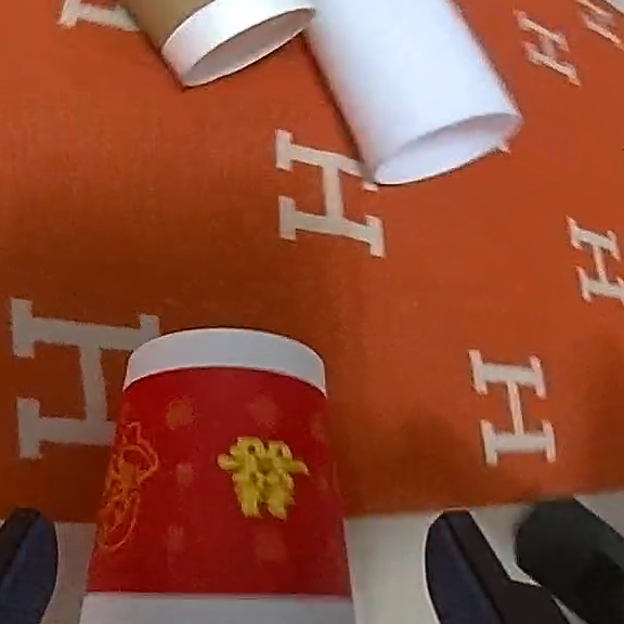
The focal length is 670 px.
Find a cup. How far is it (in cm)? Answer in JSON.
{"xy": [221, 568], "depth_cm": 13.5}
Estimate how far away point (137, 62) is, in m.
0.236
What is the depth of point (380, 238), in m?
0.266
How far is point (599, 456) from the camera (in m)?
0.298
